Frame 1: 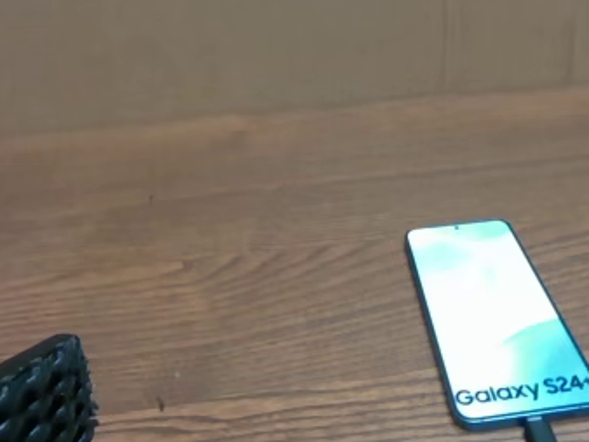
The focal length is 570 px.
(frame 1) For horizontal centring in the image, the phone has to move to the left.
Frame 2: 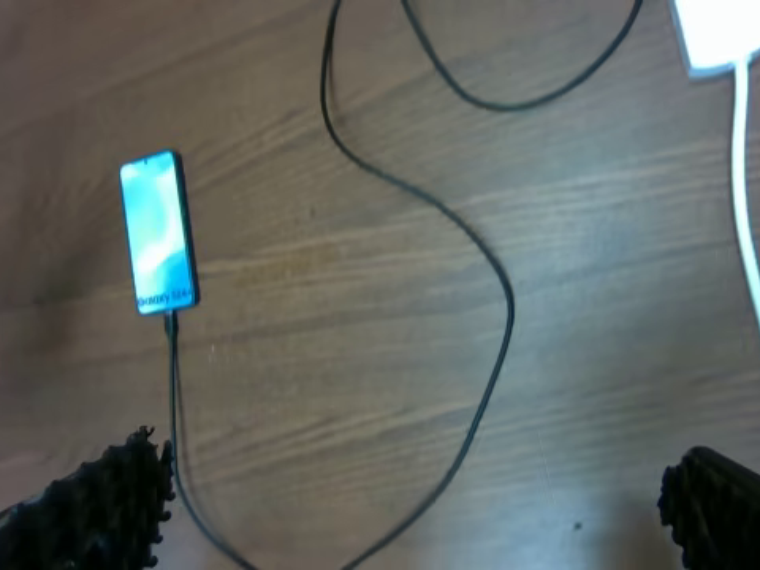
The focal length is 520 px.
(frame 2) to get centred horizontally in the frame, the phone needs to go right.
